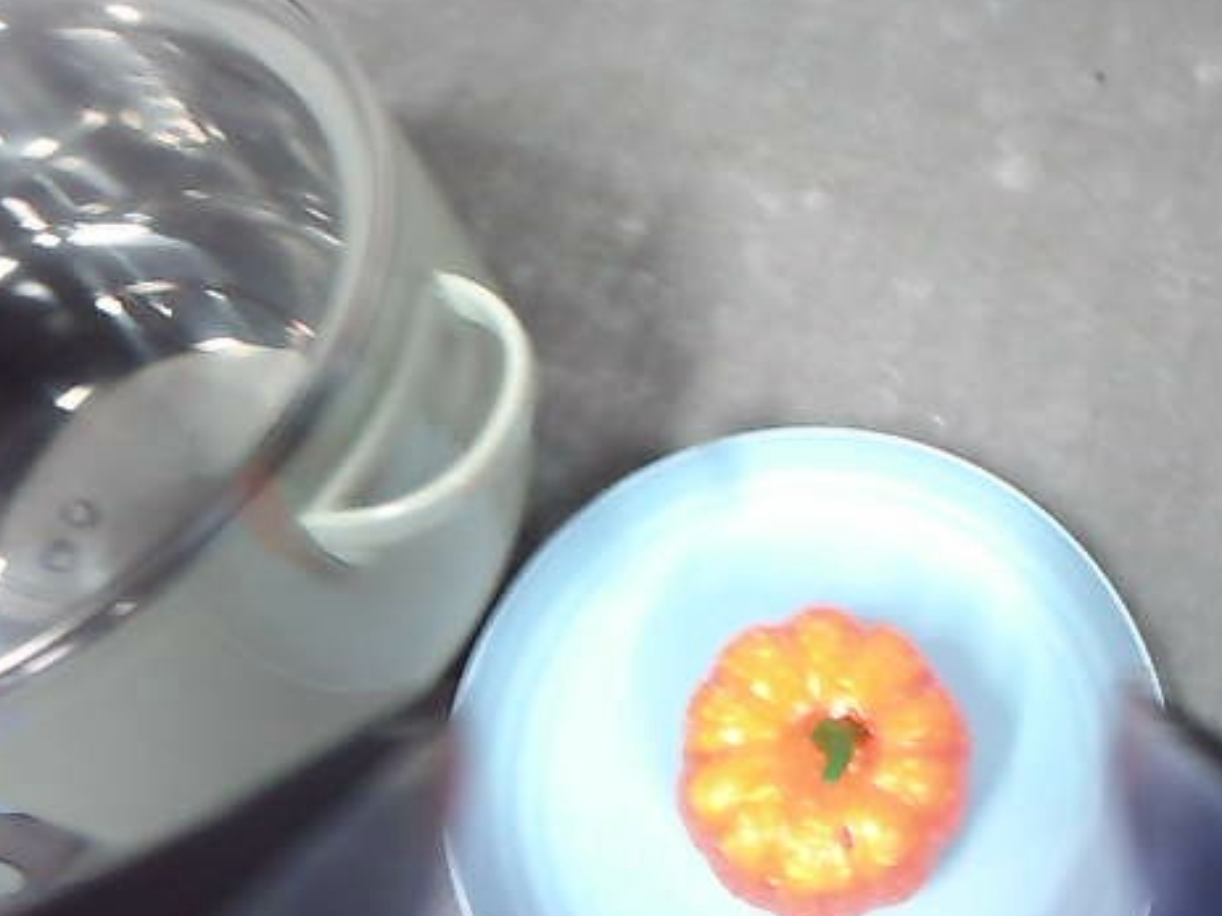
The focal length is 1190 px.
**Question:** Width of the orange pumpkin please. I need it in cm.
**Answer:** 7.3

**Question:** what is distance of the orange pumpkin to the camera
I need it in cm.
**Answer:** 29.0

